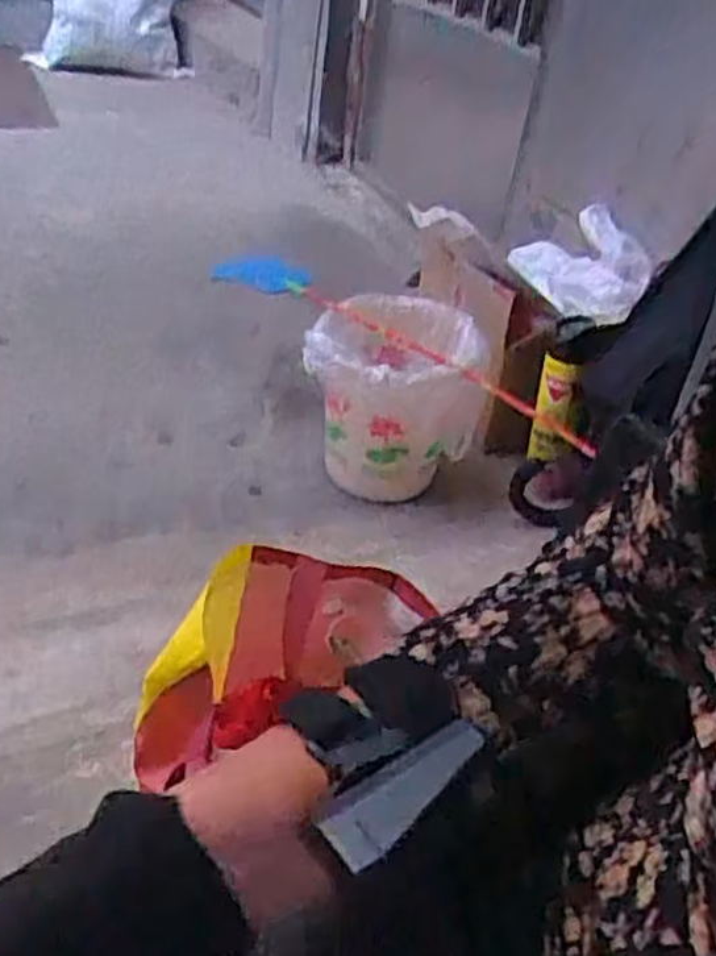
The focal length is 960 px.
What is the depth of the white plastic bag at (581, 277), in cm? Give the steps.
Opposite edges: (539, 240), (622, 322)
Real size ≈ 16.7 cm
Size in pixels = √((622 - 539)² + (322 - 240)²) = 117 px
Distance = focal length · real size / size in pixels = 960 · 16.7 / 117 = 137.0 cm
